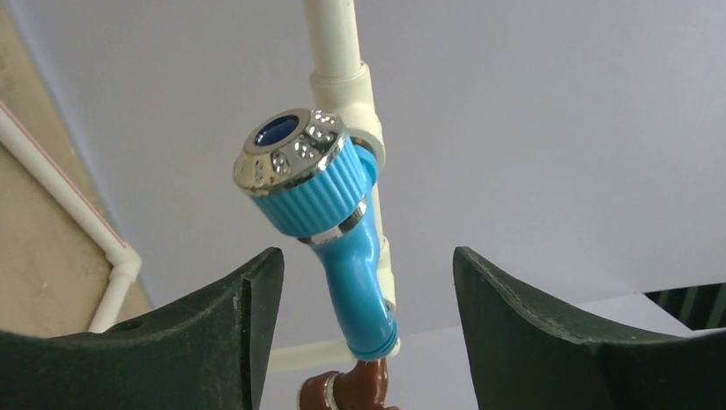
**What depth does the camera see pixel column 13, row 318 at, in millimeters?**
399 mm.

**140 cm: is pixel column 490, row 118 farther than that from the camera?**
No.

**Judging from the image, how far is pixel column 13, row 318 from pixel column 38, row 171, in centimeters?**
16.1 cm.

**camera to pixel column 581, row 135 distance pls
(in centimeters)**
59.2 cm.

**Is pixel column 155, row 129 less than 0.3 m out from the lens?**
No.

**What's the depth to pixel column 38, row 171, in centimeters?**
43.9 cm.

